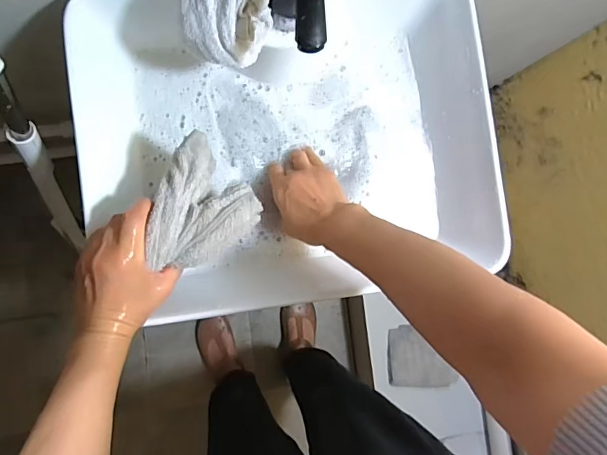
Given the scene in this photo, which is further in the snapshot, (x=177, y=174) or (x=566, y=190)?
(x=566, y=190)

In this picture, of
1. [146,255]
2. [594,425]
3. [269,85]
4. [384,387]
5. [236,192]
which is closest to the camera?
[594,425]

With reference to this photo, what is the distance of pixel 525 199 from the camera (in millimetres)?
1069

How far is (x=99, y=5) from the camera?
0.471 m

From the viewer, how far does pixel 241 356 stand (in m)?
1.265

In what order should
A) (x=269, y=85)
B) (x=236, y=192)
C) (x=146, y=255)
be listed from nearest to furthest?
1. (x=146, y=255)
2. (x=236, y=192)
3. (x=269, y=85)

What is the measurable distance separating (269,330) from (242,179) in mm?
794

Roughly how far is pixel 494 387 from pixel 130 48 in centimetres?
51.4

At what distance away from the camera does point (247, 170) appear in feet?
1.842

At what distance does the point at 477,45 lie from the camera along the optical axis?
0.522m

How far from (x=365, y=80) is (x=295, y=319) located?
78.4 centimetres

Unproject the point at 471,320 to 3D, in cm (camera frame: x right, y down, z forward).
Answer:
(11.2, 6.2, 31.1)

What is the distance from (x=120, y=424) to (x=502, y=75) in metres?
1.288

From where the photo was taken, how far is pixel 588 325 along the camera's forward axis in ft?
3.012

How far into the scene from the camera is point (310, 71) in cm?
58.2

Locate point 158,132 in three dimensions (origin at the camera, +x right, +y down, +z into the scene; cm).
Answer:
(-18.5, -12.1, 54.5)

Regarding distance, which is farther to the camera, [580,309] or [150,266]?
[580,309]

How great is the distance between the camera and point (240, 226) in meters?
0.462

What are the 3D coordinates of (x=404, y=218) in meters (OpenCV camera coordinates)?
(0.132, -0.014, 0.599)

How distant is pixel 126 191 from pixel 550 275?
91.5cm

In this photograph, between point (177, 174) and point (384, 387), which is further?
point (384, 387)

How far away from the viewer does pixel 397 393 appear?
1164mm

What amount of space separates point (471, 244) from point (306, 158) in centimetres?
22.9
